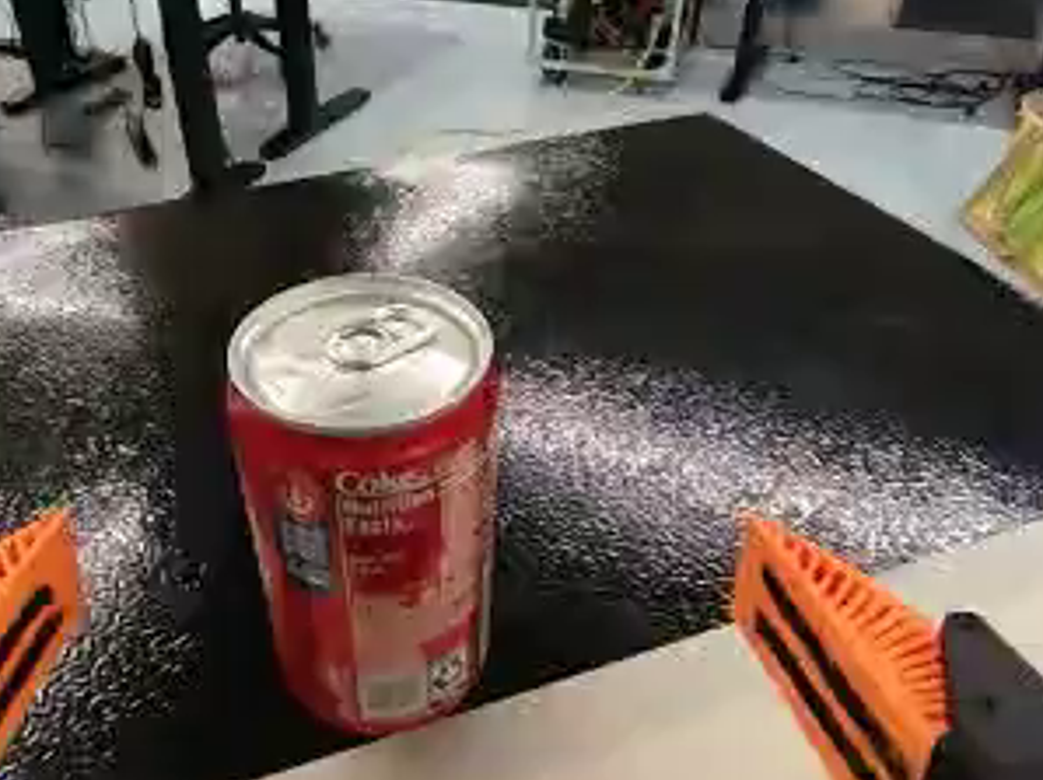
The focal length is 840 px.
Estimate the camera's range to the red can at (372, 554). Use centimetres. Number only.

16.9

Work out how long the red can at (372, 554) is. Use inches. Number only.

4.5

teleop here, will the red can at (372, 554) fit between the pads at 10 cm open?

yes

